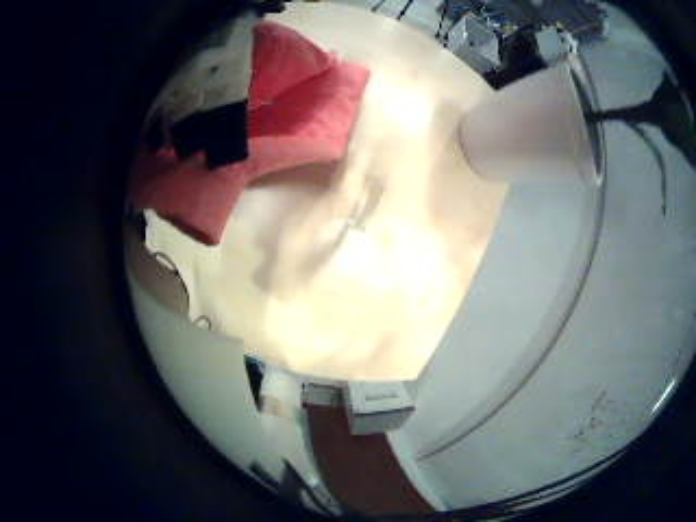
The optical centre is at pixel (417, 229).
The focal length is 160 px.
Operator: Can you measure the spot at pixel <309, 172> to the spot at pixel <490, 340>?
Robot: 34.6 inches
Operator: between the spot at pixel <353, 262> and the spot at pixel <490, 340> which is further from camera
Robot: The spot at pixel <490, 340>
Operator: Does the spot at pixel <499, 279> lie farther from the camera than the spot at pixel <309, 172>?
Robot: Yes
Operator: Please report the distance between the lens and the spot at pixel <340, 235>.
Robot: 9.0 inches
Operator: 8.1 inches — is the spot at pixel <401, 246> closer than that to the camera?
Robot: No
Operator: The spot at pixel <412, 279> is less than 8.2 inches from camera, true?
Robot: No
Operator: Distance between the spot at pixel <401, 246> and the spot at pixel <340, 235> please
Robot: 3.9 inches
